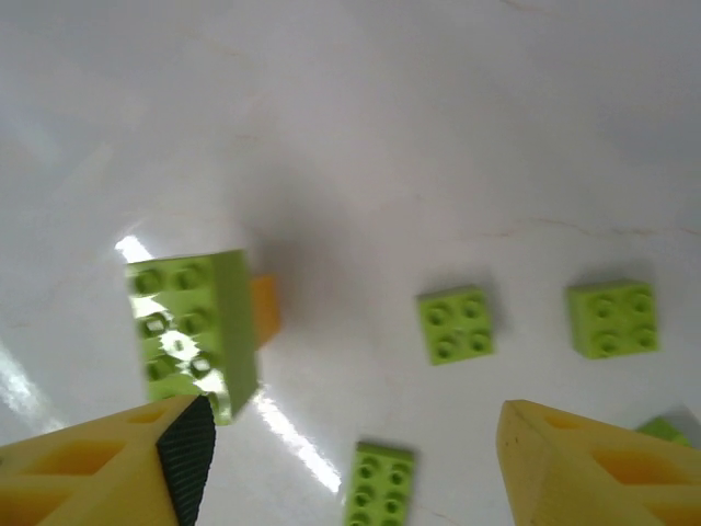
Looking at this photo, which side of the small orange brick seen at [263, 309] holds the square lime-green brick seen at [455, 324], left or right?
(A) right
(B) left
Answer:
A
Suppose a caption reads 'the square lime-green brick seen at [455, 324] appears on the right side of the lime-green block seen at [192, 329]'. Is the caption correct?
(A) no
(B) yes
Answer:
B
